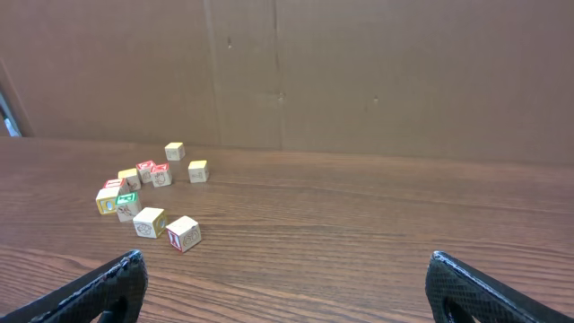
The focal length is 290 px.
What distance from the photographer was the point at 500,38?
0.468 metres

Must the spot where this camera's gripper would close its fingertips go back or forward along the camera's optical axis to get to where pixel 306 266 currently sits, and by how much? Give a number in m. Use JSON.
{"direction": "forward", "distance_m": 0.246}

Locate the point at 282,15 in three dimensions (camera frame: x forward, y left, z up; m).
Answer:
(0.537, 0.002, 0.268)

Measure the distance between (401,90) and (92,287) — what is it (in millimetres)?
564

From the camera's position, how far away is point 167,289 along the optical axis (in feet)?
1.046

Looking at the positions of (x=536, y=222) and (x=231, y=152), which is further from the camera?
(x=231, y=152)

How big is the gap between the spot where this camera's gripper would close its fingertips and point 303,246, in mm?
288

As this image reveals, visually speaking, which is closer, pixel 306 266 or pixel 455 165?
pixel 306 266

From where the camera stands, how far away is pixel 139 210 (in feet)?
1.450

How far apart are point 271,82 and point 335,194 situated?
0.268 metres

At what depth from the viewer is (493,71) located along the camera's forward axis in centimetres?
48.9

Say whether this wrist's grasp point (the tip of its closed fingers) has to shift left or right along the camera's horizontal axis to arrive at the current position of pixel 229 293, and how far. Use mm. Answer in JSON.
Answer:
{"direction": "left", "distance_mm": 59}

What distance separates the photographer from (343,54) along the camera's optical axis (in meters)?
0.540

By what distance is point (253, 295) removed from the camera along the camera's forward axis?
306 mm

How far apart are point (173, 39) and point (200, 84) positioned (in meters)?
0.105

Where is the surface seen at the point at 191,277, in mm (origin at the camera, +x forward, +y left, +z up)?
(332, 106, -135)

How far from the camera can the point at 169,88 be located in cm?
66.6

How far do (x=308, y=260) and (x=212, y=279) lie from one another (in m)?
0.113

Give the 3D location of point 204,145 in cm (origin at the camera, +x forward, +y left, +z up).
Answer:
(70.4, 19.2, 3.5)

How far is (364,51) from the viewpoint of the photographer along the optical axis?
52.8 centimetres

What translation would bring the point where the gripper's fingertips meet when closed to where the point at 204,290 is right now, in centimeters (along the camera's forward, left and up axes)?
(22.1, 8.6, -10.7)

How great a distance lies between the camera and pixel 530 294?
0.291 meters

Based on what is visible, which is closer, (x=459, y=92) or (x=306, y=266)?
(x=306, y=266)

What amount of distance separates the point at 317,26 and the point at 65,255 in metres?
0.528

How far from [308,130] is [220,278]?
374 mm

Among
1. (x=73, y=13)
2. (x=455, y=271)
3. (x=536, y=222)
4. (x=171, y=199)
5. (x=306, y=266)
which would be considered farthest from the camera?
(x=73, y=13)

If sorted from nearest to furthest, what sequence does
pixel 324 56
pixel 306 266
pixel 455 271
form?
pixel 455 271 < pixel 306 266 < pixel 324 56
